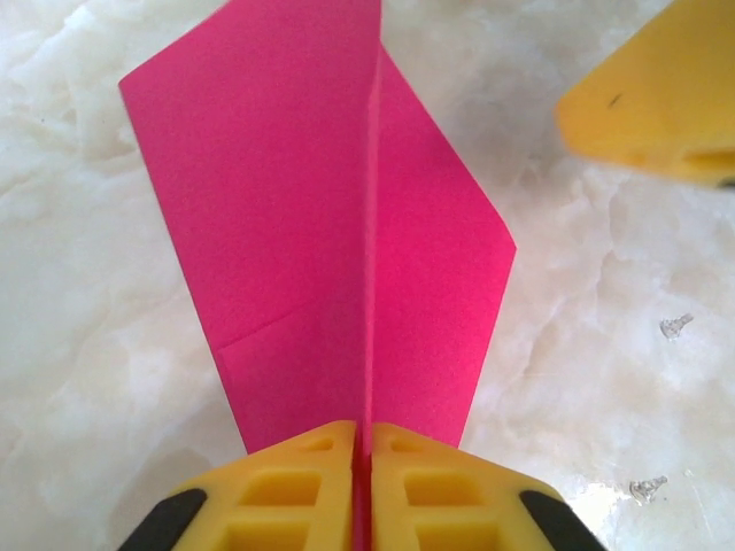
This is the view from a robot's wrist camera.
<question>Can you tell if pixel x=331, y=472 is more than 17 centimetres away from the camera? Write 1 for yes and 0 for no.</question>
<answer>0</answer>
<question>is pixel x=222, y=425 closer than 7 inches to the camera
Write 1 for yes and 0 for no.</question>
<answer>1</answer>
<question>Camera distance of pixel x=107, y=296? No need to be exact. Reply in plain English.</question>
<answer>The range from the camera to pixel x=107, y=296 is 12 centimetres.</answer>
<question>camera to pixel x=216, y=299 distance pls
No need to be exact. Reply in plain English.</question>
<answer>The estimated depth of pixel x=216, y=299 from the camera is 13 centimetres.</answer>
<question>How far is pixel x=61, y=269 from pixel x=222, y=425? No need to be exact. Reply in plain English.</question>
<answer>Pixel x=61, y=269 and pixel x=222, y=425 sit about 6 centimetres from each other.</answer>
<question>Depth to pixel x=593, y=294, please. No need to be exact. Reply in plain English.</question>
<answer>Pixel x=593, y=294 appears at a camera distance of 15 centimetres.</answer>
